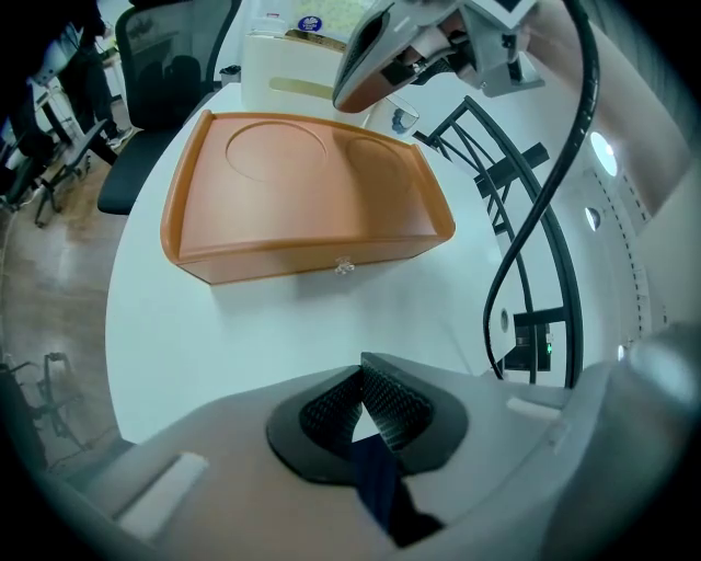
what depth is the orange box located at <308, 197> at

11.3 centimeters

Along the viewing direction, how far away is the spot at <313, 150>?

12.2 centimeters

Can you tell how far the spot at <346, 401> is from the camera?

8.1 centimeters

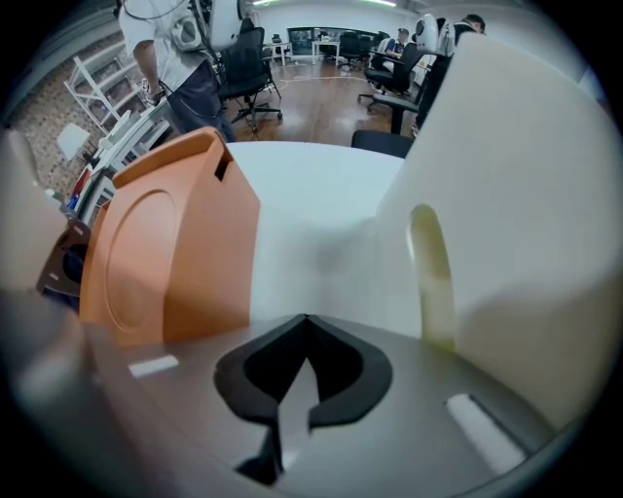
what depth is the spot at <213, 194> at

7.4 centimeters

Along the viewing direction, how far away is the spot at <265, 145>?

17.6 centimeters

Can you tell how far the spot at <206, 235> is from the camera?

7.0 centimeters

